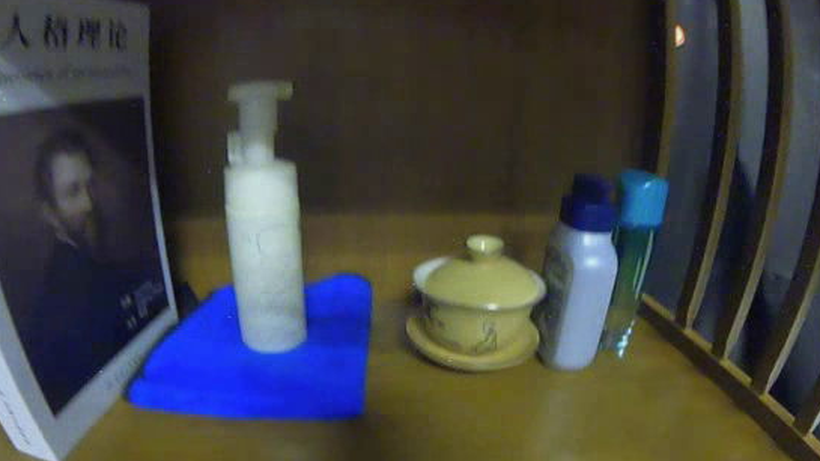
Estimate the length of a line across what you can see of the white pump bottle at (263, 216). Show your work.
Physical size ≈ 4.3 cm
Edges: (224, 219), (299, 214)
Size in pixels = sqrt((299 - 224)^2 + (219 - 214)^2) = 75 px
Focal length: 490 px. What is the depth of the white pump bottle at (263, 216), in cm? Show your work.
Distance = focal length * physical size / size in pixels = 490 * 4.3 / 75 = 28.1 cm
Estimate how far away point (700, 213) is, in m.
0.308
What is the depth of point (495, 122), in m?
0.349
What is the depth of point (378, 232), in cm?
38.7
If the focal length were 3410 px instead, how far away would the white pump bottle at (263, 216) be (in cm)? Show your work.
Distance = focal length * physical size / size in pixels = 3410 * 4.3 / 75 = 195.5 cm
